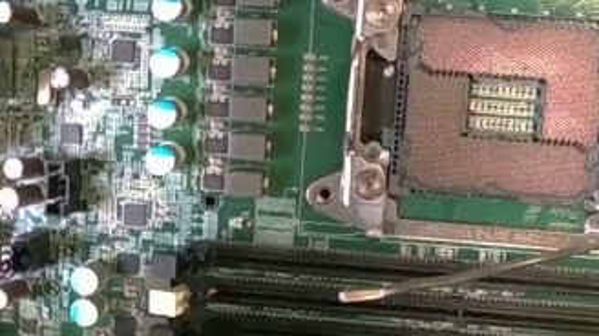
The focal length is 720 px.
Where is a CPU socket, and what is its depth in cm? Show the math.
Position in the image: (497, 97)
Endpoints: (496, 195), (507, 16)
Span in the image = sqrt((507 - 496)^2 + (195 - 16)^2) = 179 px
Physical span ≈ 4.9 cm
Distance from the camera = focal length * physical span / span in the image = 720 * 4.9 / 179 = 19.7 cm
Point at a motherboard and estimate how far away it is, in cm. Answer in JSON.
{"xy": [316, 88], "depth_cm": 20.1}
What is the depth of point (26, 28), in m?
0.20
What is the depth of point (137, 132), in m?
0.20
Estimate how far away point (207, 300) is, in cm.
20.1
